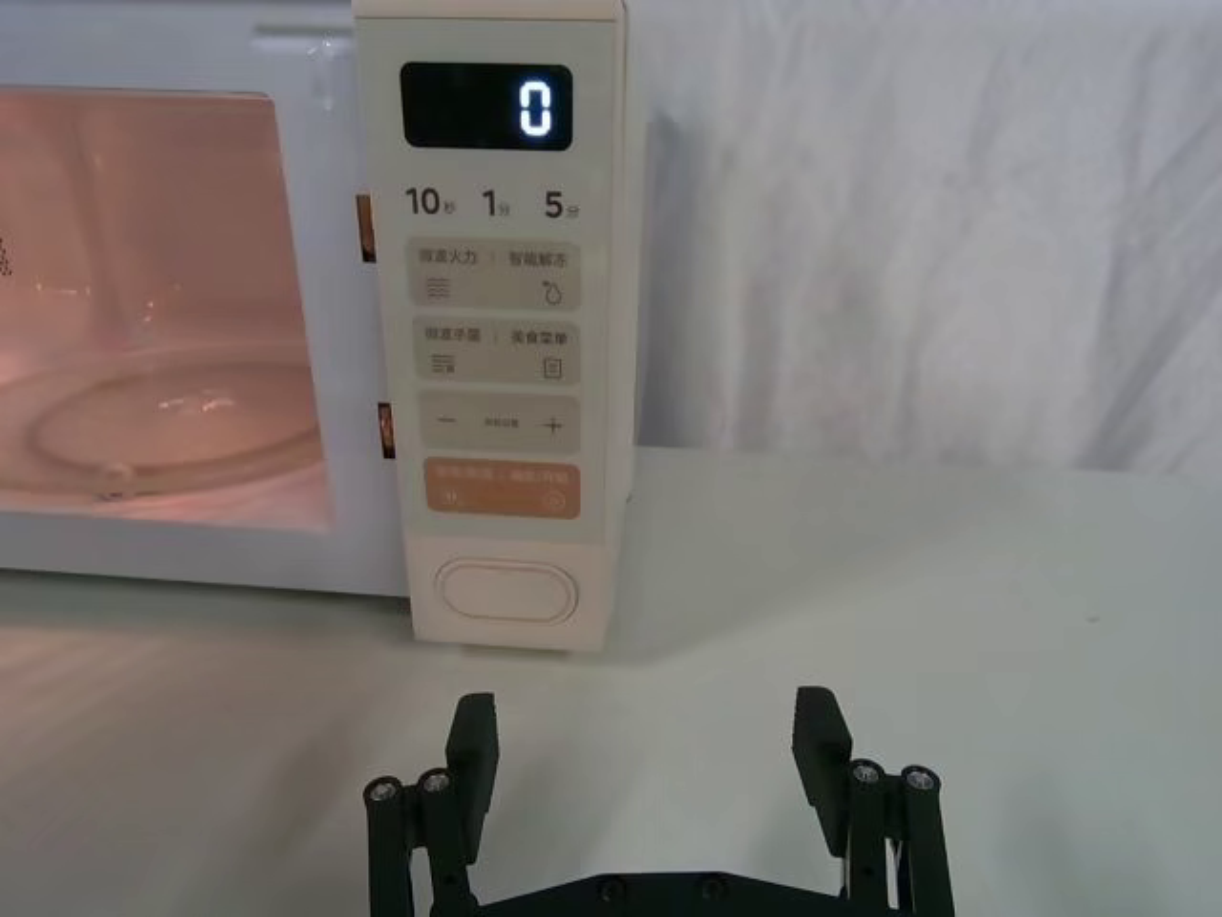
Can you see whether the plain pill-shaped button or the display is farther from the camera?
plain pill-shaped button

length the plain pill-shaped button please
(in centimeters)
5.8

